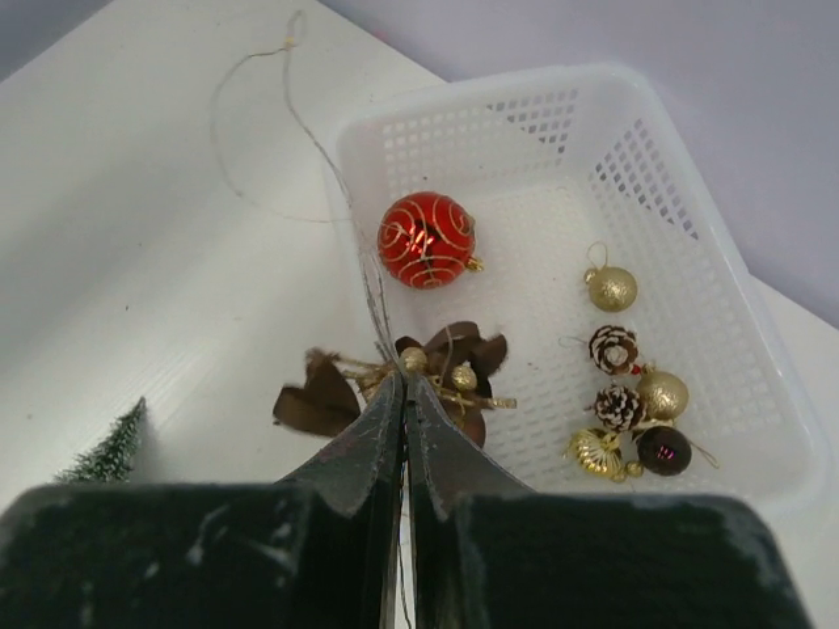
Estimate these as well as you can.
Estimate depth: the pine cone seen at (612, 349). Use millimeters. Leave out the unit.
393

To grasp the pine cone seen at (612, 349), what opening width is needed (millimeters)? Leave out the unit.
37

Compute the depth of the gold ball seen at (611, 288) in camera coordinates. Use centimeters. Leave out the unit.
42

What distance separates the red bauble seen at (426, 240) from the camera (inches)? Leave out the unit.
15

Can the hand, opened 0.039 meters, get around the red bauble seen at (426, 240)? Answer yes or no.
No.

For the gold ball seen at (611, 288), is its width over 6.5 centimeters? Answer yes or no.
No.

